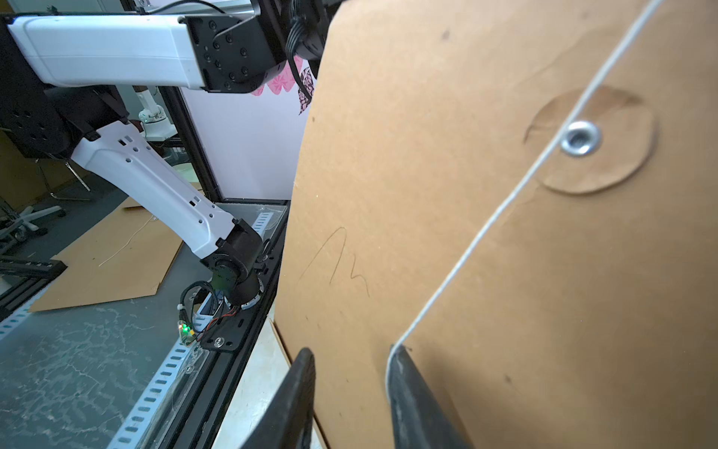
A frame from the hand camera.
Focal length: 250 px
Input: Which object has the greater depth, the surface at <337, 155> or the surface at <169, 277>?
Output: The surface at <169, 277>
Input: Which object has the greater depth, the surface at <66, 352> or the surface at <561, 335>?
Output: The surface at <66, 352>
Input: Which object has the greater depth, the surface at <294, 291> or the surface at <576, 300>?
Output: The surface at <294, 291>
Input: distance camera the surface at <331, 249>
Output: 6.1 in
